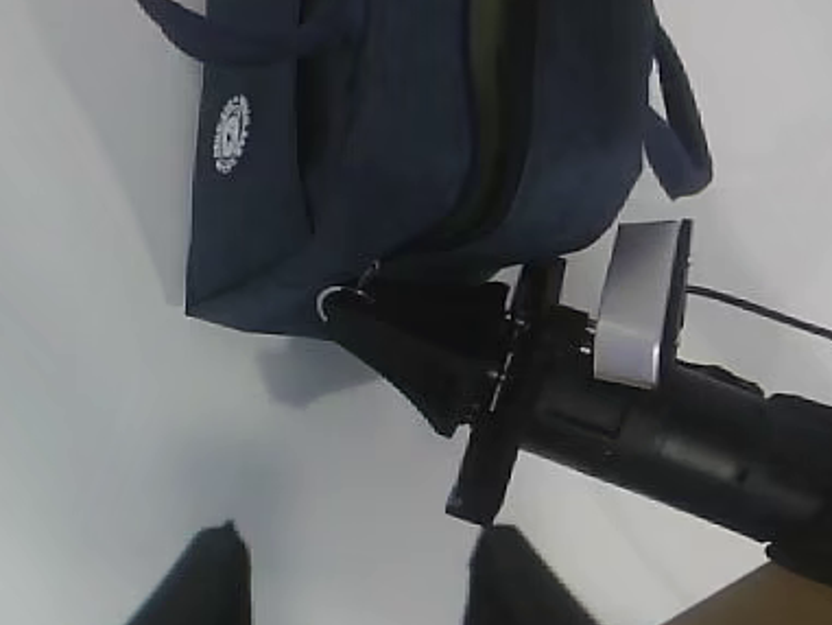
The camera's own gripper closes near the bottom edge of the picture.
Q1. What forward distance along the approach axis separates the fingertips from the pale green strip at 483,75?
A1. Roughly 20.9 cm ahead of the tips.

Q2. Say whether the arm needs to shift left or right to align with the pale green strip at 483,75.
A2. Right, as far as I can tell.

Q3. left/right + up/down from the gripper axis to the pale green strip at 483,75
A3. Move the gripper 3.7 cm right and 2.8 cm up.

